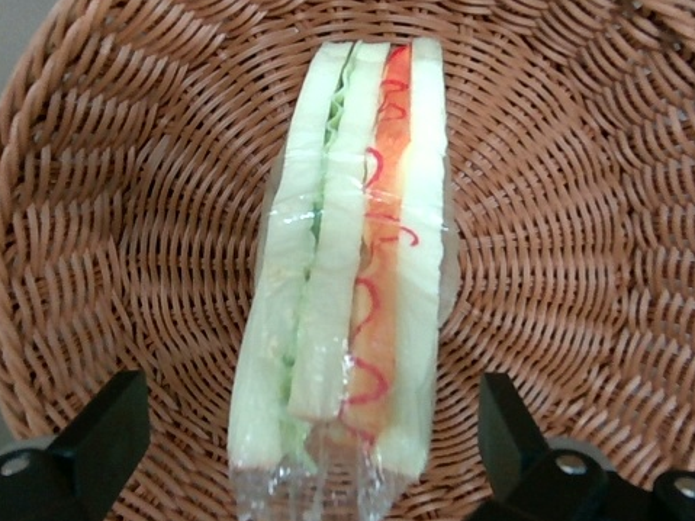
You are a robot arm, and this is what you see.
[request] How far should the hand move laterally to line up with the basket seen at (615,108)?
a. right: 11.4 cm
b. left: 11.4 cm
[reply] a. right: 11.4 cm
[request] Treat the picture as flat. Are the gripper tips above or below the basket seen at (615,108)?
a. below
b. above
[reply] a. below
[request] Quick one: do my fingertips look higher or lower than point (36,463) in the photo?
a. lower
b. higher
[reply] b. higher
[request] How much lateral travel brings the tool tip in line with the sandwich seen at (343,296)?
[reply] Right: 0.8 cm
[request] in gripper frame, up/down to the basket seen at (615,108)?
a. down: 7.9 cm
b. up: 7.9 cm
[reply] b. up: 7.9 cm
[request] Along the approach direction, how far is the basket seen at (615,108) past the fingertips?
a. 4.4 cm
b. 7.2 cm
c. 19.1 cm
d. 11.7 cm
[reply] b. 7.2 cm
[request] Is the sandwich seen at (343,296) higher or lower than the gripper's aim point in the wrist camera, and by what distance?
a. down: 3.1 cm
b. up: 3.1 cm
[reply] b. up: 3.1 cm
